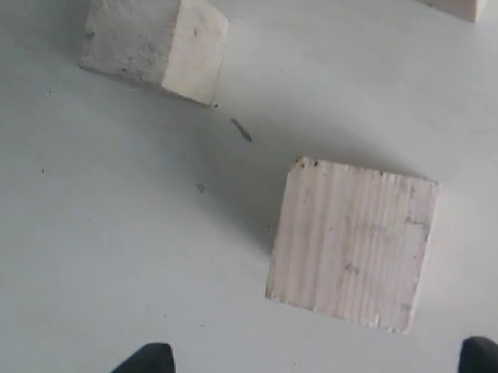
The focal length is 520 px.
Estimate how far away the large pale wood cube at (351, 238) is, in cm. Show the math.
Physical size ≈ 4.9 cm
Endpoints: (337, 317), (365, 169)
Apparent size = √((365 - 337)² + (317 - 169)²) = 151 px
Depth = focal length · physical size / apparent size = 520 · 4.9 / 151 = 16.9 cm
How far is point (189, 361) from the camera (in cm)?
24.6
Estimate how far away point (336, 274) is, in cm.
17.2
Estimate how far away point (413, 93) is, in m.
0.21
